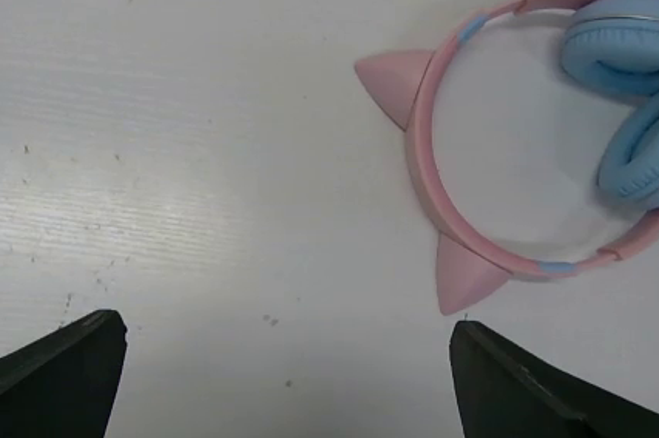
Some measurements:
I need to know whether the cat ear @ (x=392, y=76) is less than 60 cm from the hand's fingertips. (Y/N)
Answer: Y
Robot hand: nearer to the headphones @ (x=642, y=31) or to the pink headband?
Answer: the pink headband
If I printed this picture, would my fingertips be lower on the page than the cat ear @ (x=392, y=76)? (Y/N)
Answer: Y
